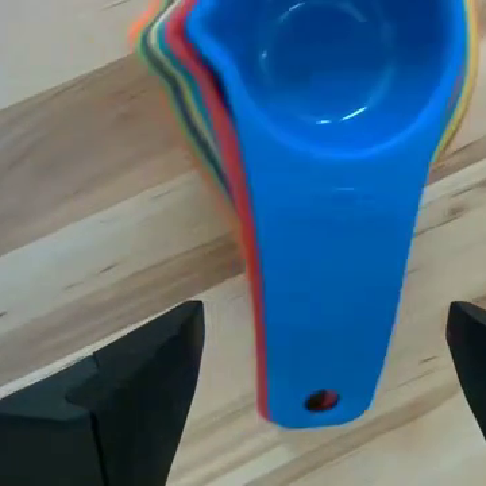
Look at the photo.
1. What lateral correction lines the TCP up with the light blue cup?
Right 0.2 cm.
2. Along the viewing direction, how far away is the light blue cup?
9.5 cm.
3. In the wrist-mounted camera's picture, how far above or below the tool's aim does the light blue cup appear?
Up 4.0 cm.
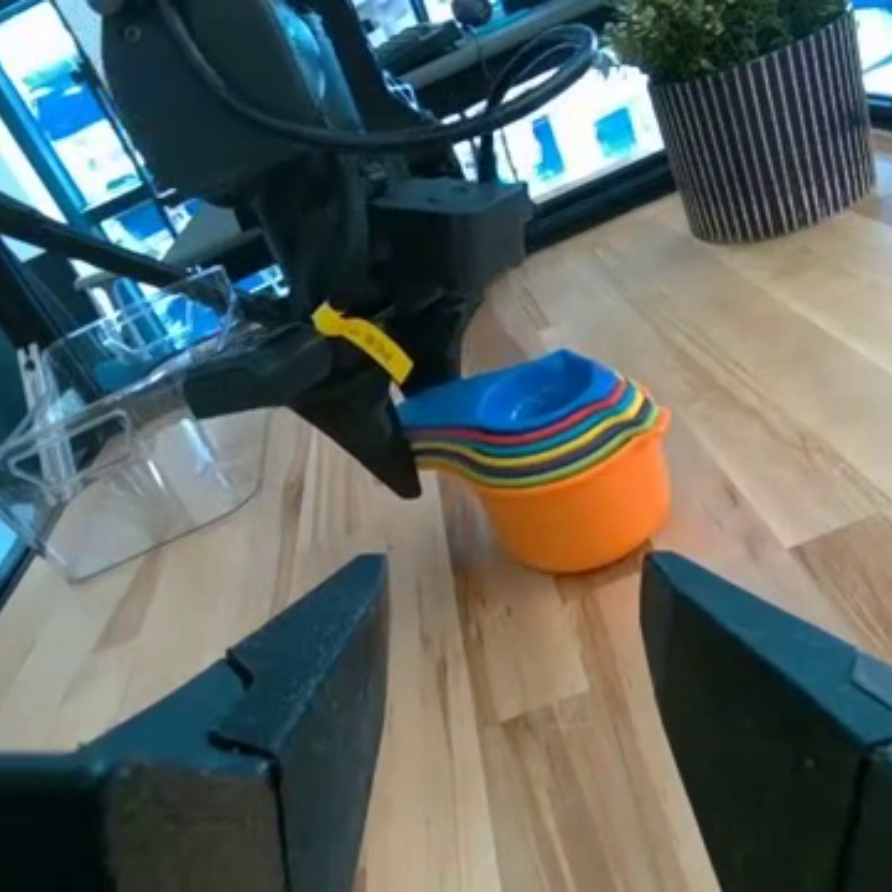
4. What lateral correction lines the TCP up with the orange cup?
Right 3.9 cm.
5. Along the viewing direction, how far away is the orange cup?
32.6 cm.
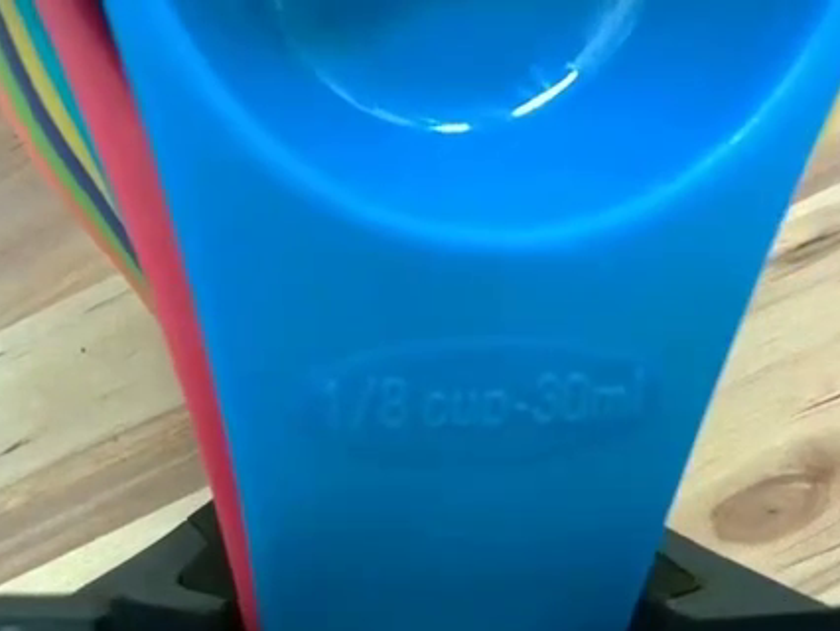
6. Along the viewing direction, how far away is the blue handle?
4.3 cm.
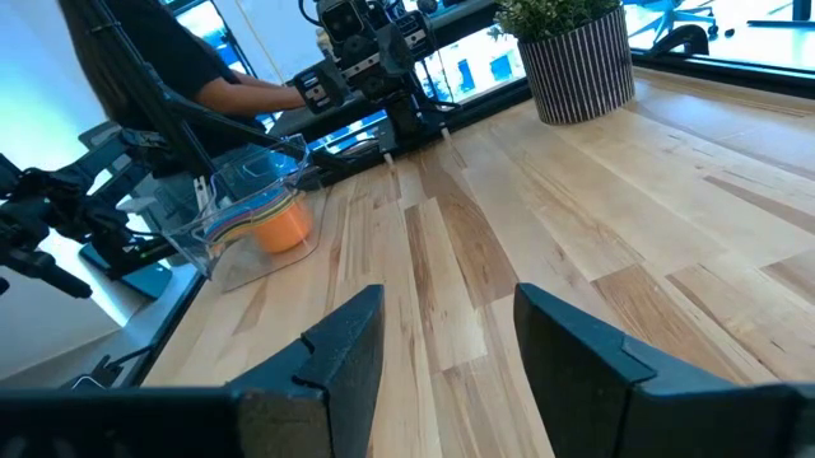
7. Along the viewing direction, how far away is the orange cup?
51.7 cm.
